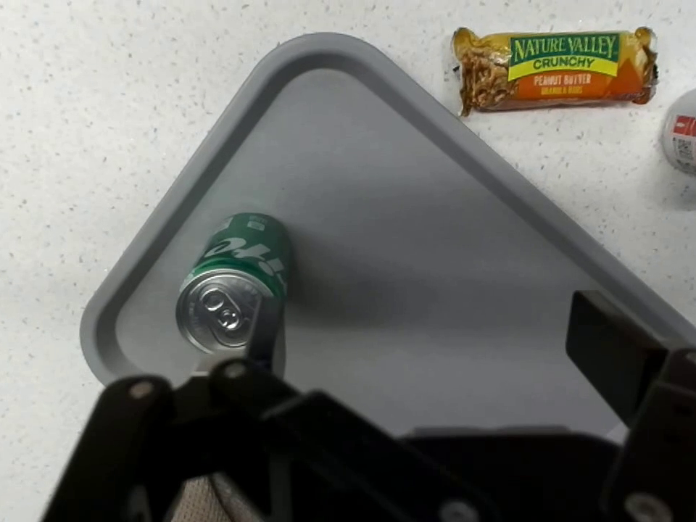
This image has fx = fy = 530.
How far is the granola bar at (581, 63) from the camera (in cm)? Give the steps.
Real size ~ 11.8 cm
Edges: (461, 72), (655, 59)
Apparent size = sqrt((655 - 461)**2 + (72 - 59)**2) = 194 px
Distance = focal length * real size / apparent size = 530 * 11.8 / 194 = 32.2 cm
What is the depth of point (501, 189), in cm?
35.3
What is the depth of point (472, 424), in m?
0.423
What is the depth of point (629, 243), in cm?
37.6
